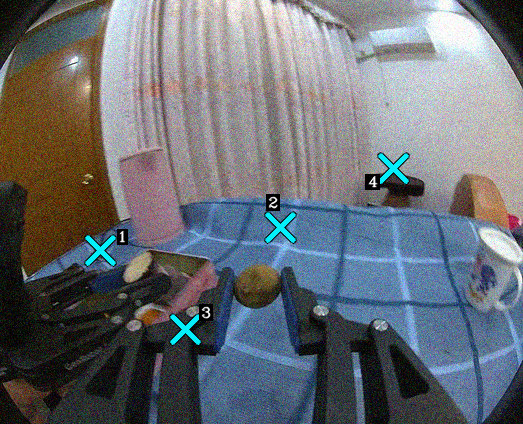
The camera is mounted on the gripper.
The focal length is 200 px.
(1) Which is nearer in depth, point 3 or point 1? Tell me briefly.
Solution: Point 3 sits closer.
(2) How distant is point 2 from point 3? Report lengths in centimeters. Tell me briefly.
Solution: About 34.7 cm, straight-line.
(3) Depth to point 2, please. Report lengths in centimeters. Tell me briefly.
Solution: Approximately 40.3 cm.
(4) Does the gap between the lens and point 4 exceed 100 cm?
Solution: yep
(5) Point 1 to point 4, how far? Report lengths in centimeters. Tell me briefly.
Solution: Best guess: 267.0 cm.
